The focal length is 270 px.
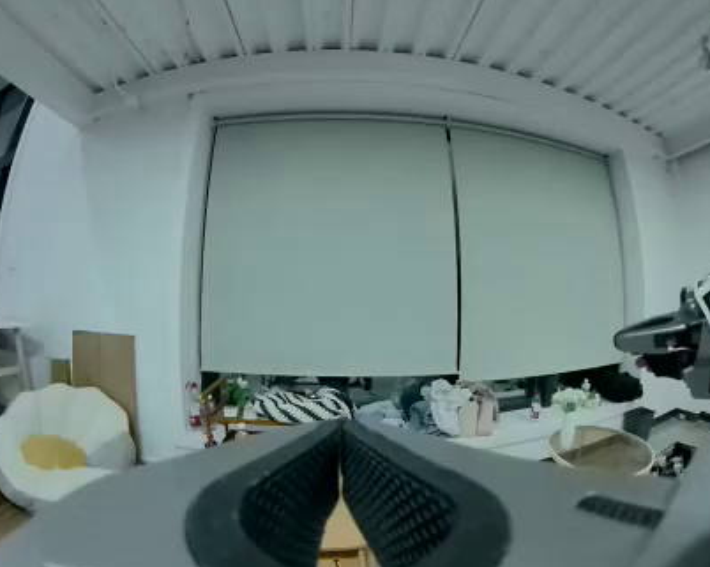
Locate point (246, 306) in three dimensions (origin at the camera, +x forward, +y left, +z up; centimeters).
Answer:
(167.9, 71.9, -15.0)

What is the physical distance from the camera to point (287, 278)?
1711mm

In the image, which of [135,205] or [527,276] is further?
[527,276]

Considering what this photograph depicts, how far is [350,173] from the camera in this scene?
5.889ft

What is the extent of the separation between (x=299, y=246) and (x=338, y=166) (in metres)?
0.630

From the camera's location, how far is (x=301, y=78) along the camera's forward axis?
155.6cm

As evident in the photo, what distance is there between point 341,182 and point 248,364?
4.569 feet

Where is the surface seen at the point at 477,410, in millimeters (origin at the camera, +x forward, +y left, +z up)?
(1513, -784, -799)

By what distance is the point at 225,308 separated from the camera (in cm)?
166.9

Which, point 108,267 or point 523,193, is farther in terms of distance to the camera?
point 523,193

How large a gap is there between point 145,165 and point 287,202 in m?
1.079

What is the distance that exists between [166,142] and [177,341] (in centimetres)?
139.6

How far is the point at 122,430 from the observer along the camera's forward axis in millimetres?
1192

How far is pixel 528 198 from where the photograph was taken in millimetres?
1887

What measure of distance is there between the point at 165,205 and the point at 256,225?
63.4cm

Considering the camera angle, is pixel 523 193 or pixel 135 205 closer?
pixel 135 205

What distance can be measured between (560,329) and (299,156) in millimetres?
2387

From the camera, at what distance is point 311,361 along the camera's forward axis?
1675 mm

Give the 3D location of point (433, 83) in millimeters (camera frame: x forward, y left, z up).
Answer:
(1608, -560, 1403)

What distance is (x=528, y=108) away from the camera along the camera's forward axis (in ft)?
5.526

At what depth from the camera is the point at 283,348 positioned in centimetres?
167.0
